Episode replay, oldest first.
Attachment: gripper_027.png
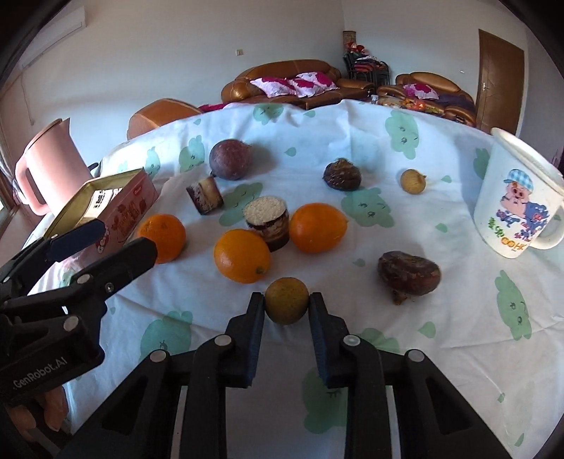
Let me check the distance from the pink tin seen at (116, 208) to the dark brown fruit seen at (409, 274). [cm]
approximately 28 centimetres
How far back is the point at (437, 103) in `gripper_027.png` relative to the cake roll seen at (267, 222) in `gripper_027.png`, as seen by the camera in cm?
approximately 182 centimetres
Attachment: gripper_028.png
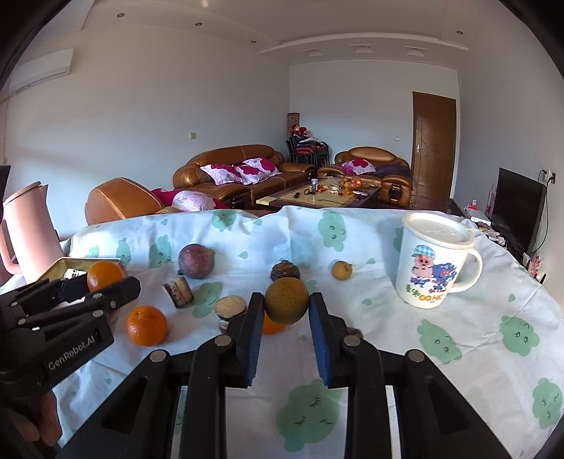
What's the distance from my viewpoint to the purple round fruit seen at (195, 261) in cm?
approximately 27 centimetres
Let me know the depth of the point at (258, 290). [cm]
approximately 27 centimetres
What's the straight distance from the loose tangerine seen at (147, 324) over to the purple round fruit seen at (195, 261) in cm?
approximately 12 centimetres
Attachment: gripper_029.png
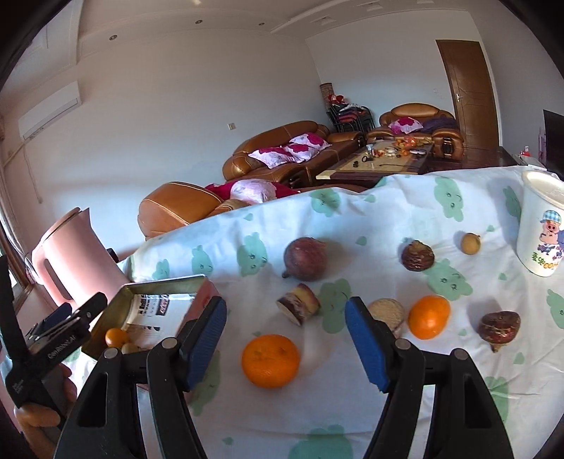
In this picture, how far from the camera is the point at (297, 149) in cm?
approximately 251 centimetres
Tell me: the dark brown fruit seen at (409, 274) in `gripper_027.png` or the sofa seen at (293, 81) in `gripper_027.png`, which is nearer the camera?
the dark brown fruit
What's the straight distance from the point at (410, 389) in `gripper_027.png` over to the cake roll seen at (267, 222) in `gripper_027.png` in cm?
approximately 13 centimetres
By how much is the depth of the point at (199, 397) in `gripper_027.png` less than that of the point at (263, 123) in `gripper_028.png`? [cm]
351 centimetres
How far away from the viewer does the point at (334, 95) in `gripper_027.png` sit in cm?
approximately 213 centimetres
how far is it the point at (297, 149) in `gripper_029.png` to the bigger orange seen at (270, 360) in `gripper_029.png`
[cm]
approximately 268 centimetres
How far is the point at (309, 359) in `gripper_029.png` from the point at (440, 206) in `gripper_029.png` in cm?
approximately 24 centimetres
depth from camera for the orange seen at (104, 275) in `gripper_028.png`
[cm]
approximately 12 centimetres
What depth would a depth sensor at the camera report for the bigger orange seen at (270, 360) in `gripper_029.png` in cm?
approximately 14 centimetres
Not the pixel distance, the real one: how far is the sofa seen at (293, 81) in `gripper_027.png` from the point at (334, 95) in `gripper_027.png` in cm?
approximately 53 centimetres
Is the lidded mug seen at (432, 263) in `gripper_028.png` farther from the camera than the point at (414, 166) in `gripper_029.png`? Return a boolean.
false
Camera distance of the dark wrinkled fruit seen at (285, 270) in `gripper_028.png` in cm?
approximately 27 centimetres
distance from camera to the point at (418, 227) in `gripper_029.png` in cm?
approximately 23 centimetres
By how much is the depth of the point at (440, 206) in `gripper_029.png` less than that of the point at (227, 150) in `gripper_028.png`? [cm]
260 centimetres
